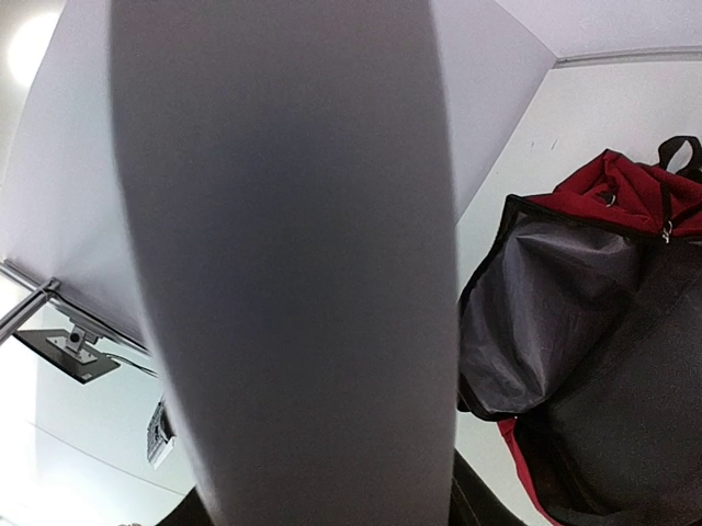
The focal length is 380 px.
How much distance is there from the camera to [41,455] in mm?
1331

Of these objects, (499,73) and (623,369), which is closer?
(623,369)

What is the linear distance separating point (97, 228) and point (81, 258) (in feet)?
0.283

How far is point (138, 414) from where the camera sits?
1.274m

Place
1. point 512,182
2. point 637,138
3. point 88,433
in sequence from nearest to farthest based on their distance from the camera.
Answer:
point 637,138 → point 512,182 → point 88,433

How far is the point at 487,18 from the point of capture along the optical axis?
2.114 feet

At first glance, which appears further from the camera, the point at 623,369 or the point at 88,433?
the point at 88,433

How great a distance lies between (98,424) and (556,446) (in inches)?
65.81

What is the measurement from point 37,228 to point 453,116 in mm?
952

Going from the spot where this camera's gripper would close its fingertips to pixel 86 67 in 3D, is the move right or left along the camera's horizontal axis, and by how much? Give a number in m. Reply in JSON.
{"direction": "left", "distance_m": 0.525}

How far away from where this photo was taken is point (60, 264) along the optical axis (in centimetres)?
70.6

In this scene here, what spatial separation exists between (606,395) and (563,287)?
122 millimetres

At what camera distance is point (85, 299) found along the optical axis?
29.25 inches

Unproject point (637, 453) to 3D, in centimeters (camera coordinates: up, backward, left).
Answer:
(-16.7, -23.2, -25.9)

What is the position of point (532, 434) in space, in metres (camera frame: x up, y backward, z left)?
(-0.174, -0.325, -0.193)

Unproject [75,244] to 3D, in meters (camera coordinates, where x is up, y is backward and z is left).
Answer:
(0.042, -0.697, 0.596)

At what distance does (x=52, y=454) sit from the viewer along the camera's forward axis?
1331 mm

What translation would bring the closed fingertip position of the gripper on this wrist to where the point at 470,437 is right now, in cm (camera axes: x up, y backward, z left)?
(-18.7, -36.6, -17.1)

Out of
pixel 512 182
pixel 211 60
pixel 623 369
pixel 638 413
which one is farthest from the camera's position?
pixel 512 182

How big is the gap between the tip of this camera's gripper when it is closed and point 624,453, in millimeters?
319

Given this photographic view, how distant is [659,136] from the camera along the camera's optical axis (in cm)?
35.3

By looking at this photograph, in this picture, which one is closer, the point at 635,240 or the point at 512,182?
the point at 635,240

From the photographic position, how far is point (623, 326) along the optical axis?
31.3 centimetres

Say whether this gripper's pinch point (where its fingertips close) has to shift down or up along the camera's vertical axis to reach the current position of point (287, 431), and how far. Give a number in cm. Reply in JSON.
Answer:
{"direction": "up", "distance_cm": 2.3}

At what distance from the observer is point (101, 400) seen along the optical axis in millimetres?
1240

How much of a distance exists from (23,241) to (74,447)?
1238mm

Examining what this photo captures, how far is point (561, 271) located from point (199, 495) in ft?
1.136
